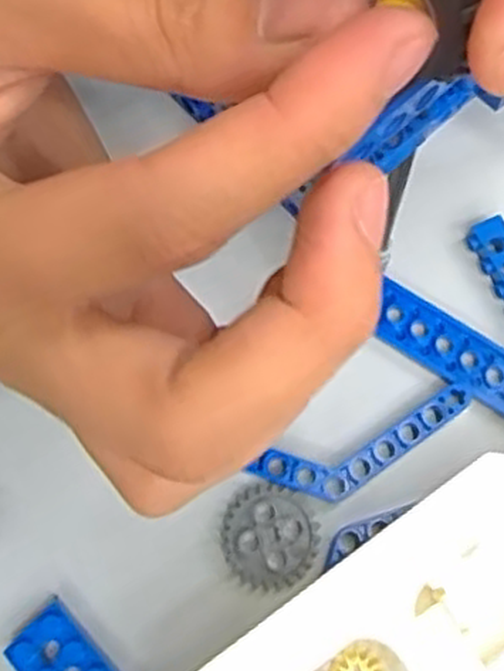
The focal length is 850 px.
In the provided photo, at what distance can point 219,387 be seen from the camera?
12.5 centimetres

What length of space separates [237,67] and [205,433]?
54 mm

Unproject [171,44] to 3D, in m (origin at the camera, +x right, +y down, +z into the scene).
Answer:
(-0.012, -0.044, 0.126)

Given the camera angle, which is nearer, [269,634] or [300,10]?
[300,10]

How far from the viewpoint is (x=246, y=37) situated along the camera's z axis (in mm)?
122

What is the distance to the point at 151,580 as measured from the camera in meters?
0.229

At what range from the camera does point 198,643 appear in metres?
0.224

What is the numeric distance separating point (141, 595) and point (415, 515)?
0.244 ft

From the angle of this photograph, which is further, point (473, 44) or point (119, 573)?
point (119, 573)

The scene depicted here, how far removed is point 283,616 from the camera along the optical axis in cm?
19.6

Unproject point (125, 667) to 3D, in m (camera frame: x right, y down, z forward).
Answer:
(-0.030, 0.079, 0.221)

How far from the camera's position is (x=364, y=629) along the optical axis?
19.4 cm

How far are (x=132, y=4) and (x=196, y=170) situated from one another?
31mm

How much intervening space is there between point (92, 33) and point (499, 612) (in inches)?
6.51

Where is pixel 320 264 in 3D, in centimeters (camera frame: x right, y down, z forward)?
(1.0, -1.0, 12.2)

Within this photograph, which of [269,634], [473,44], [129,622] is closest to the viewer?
[473,44]

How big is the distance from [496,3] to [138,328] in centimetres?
6.7

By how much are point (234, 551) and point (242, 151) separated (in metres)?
0.137

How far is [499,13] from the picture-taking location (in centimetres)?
10.5

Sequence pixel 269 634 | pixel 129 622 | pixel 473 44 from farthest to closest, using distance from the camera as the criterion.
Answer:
1. pixel 129 622
2. pixel 269 634
3. pixel 473 44

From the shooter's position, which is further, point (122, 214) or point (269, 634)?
point (269, 634)

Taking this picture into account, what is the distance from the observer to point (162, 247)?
119 mm

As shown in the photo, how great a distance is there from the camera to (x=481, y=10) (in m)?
0.106
